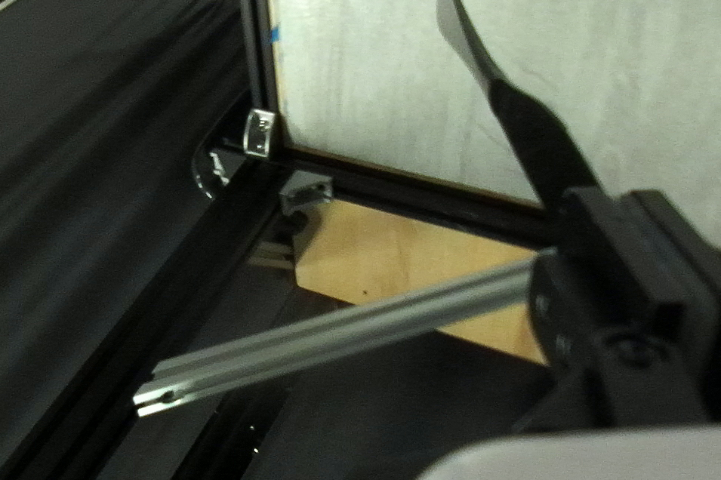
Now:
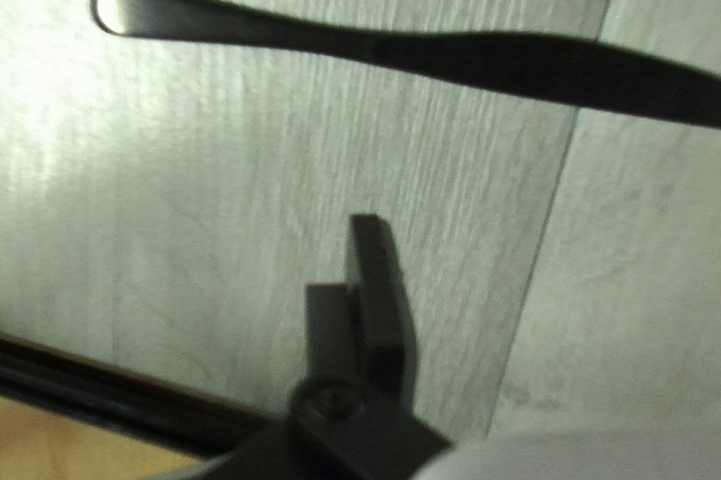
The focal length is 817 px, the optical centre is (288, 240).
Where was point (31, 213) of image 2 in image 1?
[404, 77]
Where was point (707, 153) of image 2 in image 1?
out of view
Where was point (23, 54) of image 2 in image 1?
out of view
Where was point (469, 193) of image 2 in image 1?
out of view
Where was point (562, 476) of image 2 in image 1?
on the gripper
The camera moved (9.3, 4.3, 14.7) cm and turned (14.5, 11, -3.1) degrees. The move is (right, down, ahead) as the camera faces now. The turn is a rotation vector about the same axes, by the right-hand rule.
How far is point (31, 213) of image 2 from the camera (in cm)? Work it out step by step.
Match in image 1: (404, 77)
Lens distortion: small
Corrected for the turn = (404, 77) rotated by (-14.5, -11, 3.1) degrees = (248, 289)
Disparity in x = 248 - 31 = 217 px
Pixels from centre = 248 - 288 = -40 px
Depth = (focal length × move right - pixels from centre × move ahead) / disparity = (817 × 9.3 - (-40) × 14.7) / 217 = (7598.1 - (-588)) / 217 = 8186.1 / 217 = 37.7 cm
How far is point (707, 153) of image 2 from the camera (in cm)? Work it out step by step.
Match in image 1: out of view, so can't triangulate
Depth by eye ≈ 26.6 cm
